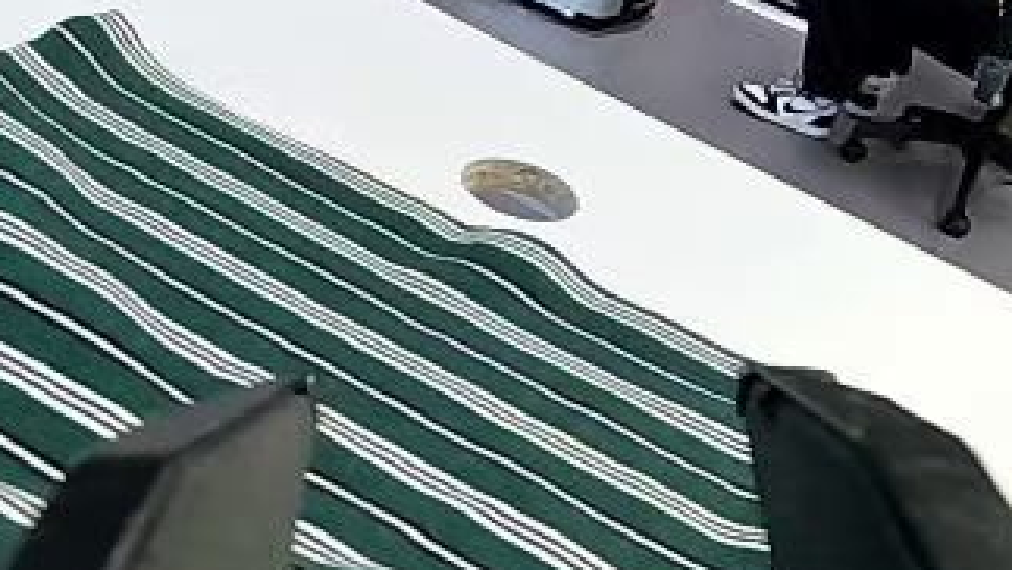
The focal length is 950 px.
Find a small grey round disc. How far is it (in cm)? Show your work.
Location: (521, 189)
Endpoints: (461, 171), (577, 209)
Apparent size = √((577 − 461)² + (209 − 171)²) = 122 px
Real size ≈ 5.0 cm
Distance = focal length × real size / apparent size = 950 × 5.0 / 122 = 38.9 cm
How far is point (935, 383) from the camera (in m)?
0.36
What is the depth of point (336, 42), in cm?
45.6
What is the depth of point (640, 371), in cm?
32.0
